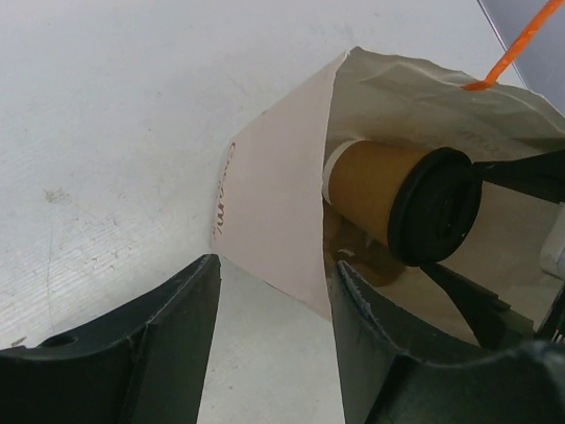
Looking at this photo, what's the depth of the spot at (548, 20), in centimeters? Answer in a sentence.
The range from the camera to the spot at (548, 20) is 59.0 centimeters.
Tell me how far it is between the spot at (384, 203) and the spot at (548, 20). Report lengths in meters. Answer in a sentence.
Going straight from the spot at (384, 203) to the spot at (548, 20) covers 0.523 meters.
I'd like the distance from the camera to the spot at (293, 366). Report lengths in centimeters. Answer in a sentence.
The z-distance from the camera to the spot at (293, 366) is 42.9 centimeters.
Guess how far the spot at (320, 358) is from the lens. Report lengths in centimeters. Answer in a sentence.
Along the camera's viewing axis, the spot at (320, 358) is 44.0 centimeters out.
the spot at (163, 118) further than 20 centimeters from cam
Yes
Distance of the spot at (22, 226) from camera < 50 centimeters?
Yes
